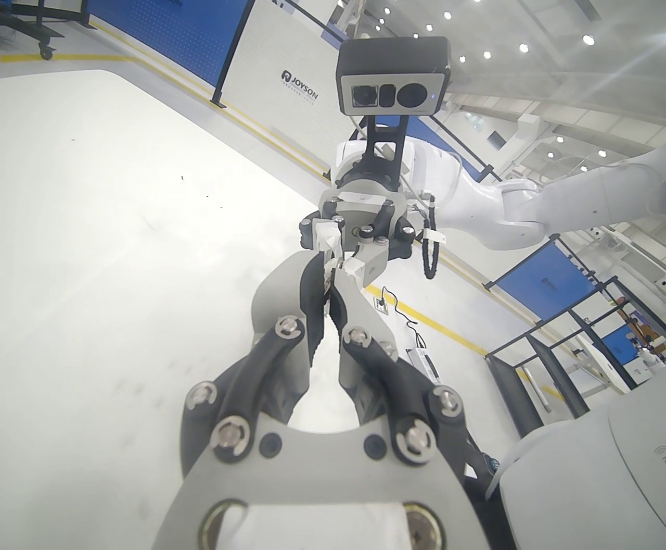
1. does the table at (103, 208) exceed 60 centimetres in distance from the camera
no
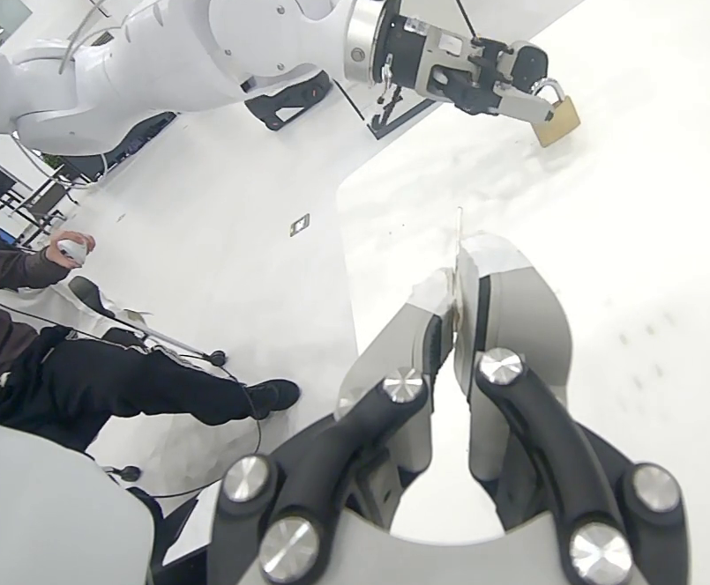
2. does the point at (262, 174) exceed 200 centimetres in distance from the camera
yes
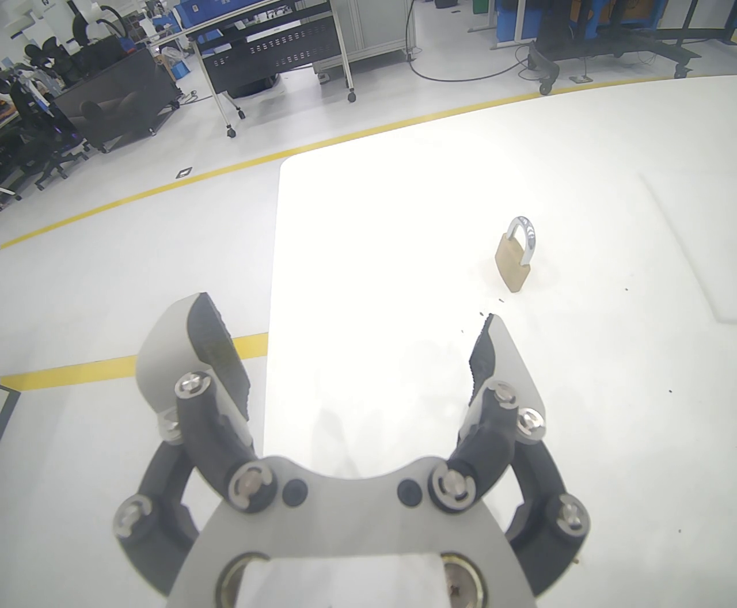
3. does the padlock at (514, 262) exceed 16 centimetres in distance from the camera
yes
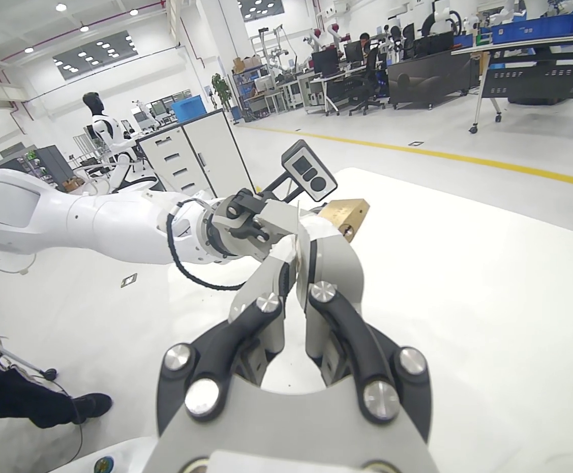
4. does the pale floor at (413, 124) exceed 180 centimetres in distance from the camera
yes
